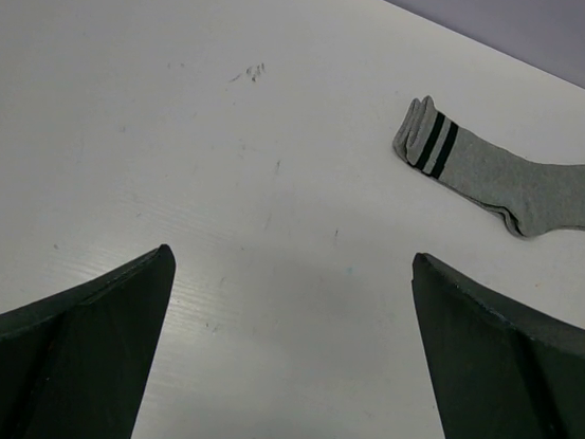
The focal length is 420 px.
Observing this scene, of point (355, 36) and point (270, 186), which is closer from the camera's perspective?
point (270, 186)

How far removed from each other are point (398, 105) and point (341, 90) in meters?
0.07

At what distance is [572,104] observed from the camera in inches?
20.44

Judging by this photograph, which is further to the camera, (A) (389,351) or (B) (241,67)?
(B) (241,67)

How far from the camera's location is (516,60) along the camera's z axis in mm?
520

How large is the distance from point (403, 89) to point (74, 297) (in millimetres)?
436

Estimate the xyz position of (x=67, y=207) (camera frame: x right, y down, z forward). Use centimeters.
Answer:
(-18.4, -1.0, 34.3)

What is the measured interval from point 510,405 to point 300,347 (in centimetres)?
28.4

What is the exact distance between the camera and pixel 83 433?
9.5 cm

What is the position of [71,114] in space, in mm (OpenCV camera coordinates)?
(-195, -93, 368)

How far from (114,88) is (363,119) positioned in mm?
246

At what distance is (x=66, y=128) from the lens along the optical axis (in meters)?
0.36

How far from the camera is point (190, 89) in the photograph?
1.318 feet

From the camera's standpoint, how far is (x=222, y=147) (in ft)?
1.28

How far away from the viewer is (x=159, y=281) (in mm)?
138

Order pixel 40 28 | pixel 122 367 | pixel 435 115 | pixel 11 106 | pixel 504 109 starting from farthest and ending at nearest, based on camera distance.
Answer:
1. pixel 504 109
2. pixel 435 115
3. pixel 40 28
4. pixel 11 106
5. pixel 122 367

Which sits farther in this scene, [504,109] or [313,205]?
[504,109]

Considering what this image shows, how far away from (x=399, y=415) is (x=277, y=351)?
11.8 centimetres

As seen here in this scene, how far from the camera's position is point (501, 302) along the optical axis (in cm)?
9.6

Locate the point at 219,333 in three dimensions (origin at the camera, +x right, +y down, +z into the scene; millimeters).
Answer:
(-59, 92, 338)

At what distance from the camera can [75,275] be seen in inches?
12.93

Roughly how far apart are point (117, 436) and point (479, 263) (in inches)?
15.07

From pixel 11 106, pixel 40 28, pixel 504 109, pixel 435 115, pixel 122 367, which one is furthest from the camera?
pixel 504 109
